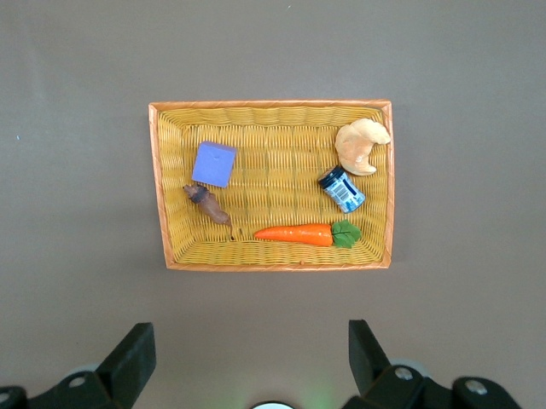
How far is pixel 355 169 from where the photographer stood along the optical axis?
0.559m

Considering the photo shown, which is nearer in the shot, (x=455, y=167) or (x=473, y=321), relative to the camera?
(x=455, y=167)

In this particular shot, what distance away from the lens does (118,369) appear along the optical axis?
0.114 metres

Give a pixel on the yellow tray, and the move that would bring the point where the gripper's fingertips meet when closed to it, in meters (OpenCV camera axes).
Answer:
(273, 106), offset (0.008, -0.218, 0.362)

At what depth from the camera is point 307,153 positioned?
59.7 cm

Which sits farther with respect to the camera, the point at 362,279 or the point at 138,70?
the point at 362,279

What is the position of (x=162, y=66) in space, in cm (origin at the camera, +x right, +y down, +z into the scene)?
(-19.8, -24.5, 57.9)

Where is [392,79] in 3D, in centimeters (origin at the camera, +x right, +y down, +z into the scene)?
(20.6, -22.2, 57.7)

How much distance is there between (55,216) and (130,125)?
9.08 inches

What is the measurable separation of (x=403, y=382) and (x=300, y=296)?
56.1 cm

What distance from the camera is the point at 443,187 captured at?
60.7 centimetres

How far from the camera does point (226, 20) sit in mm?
564

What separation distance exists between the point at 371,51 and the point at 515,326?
0.604 metres

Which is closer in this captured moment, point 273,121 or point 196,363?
point 273,121

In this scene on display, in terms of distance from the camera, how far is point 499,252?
2.057ft

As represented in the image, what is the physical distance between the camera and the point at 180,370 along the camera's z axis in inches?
26.61

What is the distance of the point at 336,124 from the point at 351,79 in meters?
0.083

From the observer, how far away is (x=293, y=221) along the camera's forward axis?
2.025 feet
